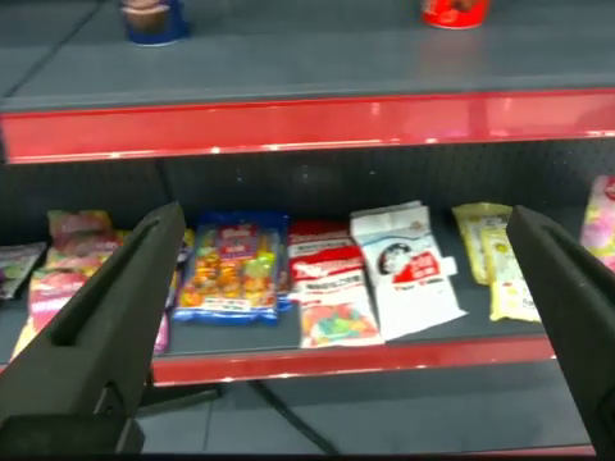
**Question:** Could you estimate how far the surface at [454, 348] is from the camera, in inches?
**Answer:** ~25.2 in.

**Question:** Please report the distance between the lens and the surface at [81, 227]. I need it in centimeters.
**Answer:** ~79.6 cm.

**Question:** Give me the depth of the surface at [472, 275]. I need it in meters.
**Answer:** ~0.711 m.

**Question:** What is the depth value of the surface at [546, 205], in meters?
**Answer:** ~0.832 m.

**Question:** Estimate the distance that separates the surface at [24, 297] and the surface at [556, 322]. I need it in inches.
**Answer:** ~32.9 in.

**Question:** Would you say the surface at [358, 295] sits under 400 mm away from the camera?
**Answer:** No.

